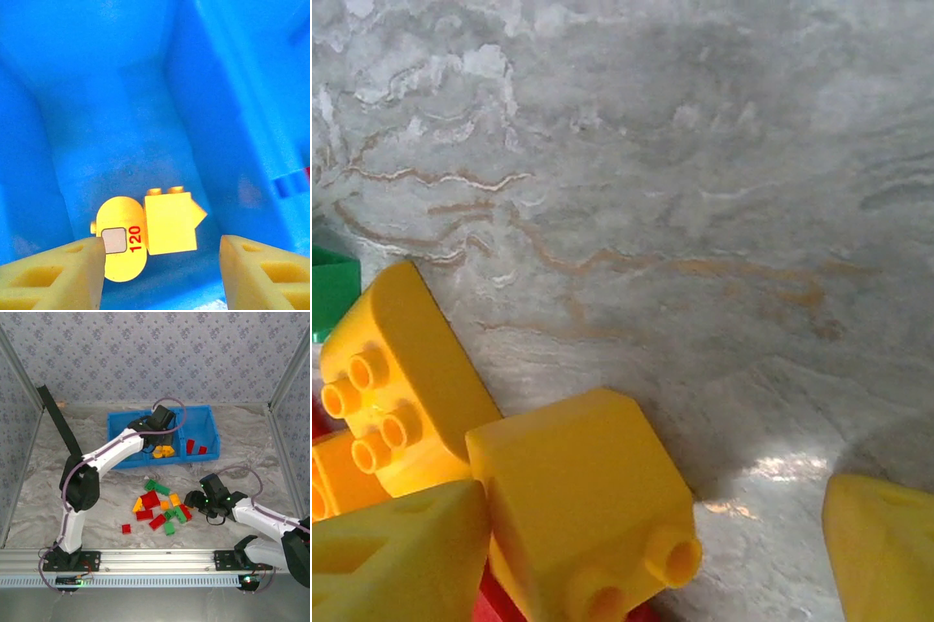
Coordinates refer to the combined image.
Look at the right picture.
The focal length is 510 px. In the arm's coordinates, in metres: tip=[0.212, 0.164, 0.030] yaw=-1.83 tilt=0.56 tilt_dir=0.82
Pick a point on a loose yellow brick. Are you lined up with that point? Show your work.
Loose yellow brick: pixel (579, 499)
Spot straight below the gripper: (658, 503)
Gap right in the image ≈ -0.009 m
Gap up in the image ≈ 0.004 m
Image right, in the arm's axes = (cos(yaw), sin(yaw)) = (cos(-1.83), sin(-1.83)) = (-0.256, -0.967)
Image up, in the arm's axes = (-sin(yaw), cos(yaw)) = (0.967, -0.256)
Move = gap right × image right + gap up × image up = -0.009 × (-0.256, -0.967) + 0.004 × (0.967, -0.256) = (0.006, 0.008) m
Target = tip + move = (0.212, 0.164) + (0.006, 0.008) = (0.218, 0.172) m
Length of the move = √(0.006² + 0.008²) = 0.010 m
Lined up (within 0.02 m)? 0.010 < 0.02, so yes
